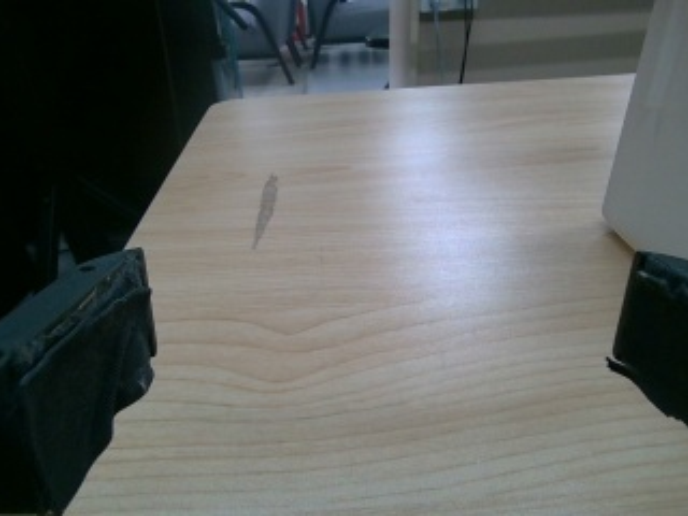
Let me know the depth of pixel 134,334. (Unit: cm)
about 8.2 cm
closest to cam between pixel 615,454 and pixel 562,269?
pixel 615,454
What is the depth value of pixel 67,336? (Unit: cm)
about 6.3 cm
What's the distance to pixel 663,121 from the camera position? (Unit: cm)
about 19.0 cm
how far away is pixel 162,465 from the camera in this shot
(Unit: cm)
about 13.9 cm
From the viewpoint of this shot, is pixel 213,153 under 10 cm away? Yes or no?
no
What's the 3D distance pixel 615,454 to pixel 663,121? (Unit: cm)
about 13.5 cm
